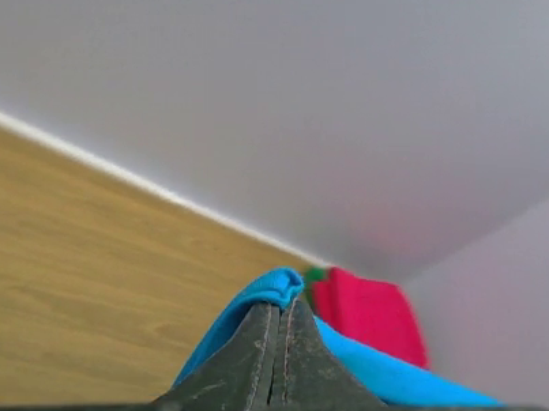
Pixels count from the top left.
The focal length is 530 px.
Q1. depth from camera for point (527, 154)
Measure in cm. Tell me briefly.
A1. 87.0 cm, roughly.

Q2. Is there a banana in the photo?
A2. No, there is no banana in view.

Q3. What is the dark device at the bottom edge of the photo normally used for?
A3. Gripping and holding objects

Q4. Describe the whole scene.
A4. A dark gripper reaches in from the bottom edge, with bright blue fabric at its tip. A pinkish-red item and a bit of green lie just beyond it, next to a brown wood-look surface. Plain pale grey surfaces fill the upper part and right side of the view, and the picture is tilted and slightly blurry.

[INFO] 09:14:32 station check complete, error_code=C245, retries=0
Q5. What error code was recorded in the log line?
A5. The recorded error code was C245.

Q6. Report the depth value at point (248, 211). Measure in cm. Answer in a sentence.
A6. The camera is 94.1 cm from point (248, 211).

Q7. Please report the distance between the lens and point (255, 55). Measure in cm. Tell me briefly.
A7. Roughly 70.4 cm.

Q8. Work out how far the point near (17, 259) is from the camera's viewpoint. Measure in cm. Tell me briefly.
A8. 63.6 cm.

